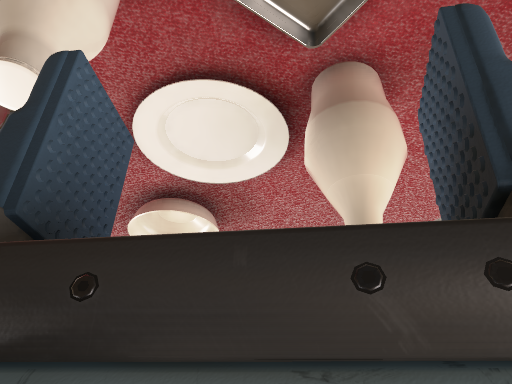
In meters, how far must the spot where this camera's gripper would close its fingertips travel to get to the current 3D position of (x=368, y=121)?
0.39

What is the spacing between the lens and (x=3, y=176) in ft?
0.31

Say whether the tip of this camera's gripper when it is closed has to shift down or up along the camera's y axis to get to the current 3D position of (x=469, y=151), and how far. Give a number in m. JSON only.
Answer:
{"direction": "down", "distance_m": 0.023}

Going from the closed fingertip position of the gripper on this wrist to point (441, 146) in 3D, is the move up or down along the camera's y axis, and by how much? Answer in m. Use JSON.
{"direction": "down", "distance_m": 0.020}

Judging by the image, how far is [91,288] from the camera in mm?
69

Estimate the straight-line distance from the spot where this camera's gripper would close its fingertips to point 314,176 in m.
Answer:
0.42

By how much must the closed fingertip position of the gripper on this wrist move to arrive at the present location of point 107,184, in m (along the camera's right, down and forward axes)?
(-0.044, 0.029, 0.000)

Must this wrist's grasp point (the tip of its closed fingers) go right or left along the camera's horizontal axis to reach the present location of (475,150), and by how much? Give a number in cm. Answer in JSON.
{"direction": "right", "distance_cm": 4.1}

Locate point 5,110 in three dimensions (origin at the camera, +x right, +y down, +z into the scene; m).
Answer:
(-0.345, -0.112, 0.614)

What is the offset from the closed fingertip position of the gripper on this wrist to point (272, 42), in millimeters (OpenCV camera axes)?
(20, -158, 434)

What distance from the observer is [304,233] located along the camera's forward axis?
68 millimetres

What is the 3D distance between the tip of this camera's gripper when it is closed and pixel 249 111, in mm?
528

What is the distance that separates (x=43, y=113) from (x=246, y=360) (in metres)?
0.08

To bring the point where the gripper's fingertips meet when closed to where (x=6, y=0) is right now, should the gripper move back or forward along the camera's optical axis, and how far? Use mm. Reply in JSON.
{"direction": "forward", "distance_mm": 213}

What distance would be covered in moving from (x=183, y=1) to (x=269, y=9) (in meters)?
0.10

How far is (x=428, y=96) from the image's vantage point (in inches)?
4.67

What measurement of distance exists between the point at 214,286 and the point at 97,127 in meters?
0.08

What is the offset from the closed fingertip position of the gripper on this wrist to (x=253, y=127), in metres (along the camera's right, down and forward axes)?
(-0.005, -0.069, 0.558)

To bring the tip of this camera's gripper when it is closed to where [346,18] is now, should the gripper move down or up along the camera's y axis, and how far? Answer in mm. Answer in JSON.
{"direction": "up", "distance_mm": 161}

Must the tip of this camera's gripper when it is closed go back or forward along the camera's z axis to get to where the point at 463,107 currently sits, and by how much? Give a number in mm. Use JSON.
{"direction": "back", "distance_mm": 36}
